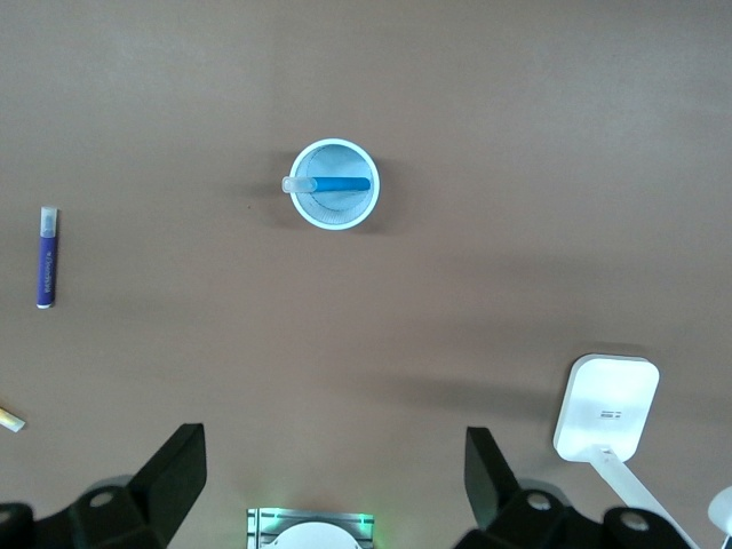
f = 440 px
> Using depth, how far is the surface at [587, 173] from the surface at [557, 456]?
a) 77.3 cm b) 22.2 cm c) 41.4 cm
c
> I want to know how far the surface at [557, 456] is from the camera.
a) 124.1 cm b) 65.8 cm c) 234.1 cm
b
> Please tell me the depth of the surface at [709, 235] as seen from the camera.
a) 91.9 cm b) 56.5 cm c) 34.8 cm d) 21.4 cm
b
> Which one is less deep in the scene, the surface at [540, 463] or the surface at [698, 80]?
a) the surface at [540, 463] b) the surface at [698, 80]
b
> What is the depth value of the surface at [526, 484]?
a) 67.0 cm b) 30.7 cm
a
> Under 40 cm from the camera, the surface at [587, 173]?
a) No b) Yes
a
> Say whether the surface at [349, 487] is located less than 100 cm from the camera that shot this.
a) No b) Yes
b
